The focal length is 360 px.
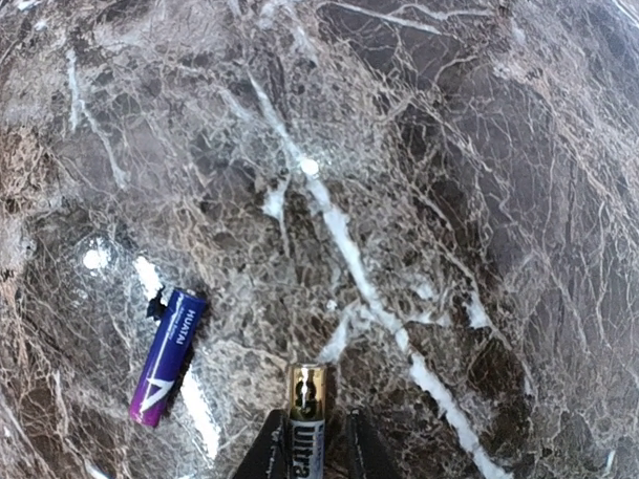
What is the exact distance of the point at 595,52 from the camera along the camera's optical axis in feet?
0.408

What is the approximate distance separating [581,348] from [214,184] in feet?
0.453

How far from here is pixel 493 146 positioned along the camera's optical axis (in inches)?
4.44

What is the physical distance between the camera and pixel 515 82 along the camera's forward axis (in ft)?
0.388

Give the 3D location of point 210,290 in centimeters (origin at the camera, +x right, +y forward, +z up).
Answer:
(-3.2, 10.3, -1.5)

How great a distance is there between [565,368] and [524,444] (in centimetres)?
3.0

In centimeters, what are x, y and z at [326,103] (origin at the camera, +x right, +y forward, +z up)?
(0.2, 11.4, 4.5)

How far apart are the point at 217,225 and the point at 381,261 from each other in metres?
0.050

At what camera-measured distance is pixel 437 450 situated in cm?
9.5

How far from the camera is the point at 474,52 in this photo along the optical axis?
4.72 inches

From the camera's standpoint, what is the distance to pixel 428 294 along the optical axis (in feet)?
0.340

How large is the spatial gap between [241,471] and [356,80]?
119 mm

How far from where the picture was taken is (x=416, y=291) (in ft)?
0.340

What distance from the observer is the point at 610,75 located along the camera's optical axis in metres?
0.122

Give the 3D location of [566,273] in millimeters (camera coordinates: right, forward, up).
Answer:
(86, 105, -12)

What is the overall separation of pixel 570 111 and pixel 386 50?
8.0 cm

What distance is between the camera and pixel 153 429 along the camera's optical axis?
0.094m

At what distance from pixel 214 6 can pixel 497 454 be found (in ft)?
0.647

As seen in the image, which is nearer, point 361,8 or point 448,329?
point 448,329

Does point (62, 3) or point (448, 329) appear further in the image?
point (62, 3)

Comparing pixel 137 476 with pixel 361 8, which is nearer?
pixel 137 476
